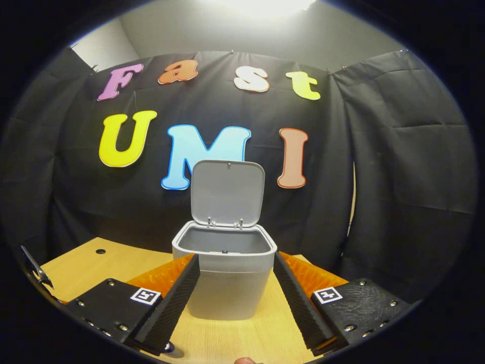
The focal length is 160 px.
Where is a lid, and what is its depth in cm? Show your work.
Pixel: (227, 183)
Opposite edges: (190, 191), (263, 195)
Apparent size = sqrt((263 - 190)^2 + (195 - 191)^2) = 73 px
Actual size ≈ 20.3 cm
Distance from the camera = focal length * actual size / apparent size = 160 * 20.3 / 73 = 44.5 cm
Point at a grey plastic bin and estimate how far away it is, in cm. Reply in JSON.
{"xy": [225, 236], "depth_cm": 46.1}
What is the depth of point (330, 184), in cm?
73.6
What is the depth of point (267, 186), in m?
0.704
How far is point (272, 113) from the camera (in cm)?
68.9
